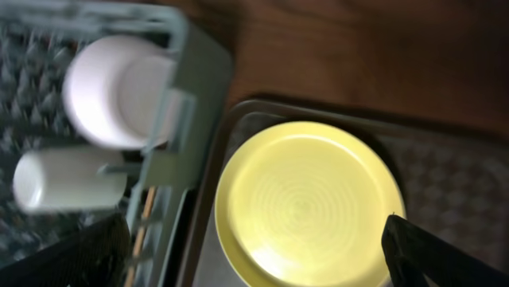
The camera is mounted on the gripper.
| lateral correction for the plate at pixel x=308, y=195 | right |
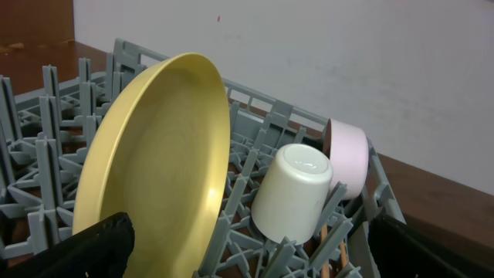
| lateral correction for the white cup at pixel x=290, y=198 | right |
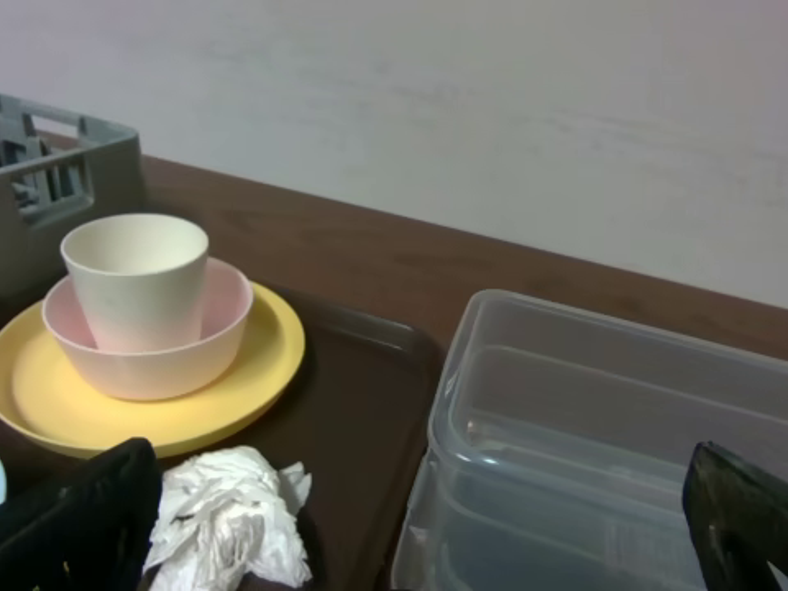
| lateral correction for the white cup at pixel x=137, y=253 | left |
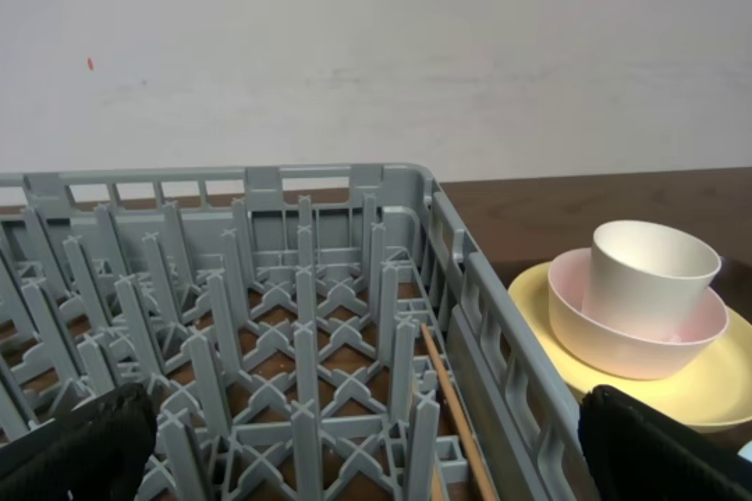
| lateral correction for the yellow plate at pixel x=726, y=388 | right |
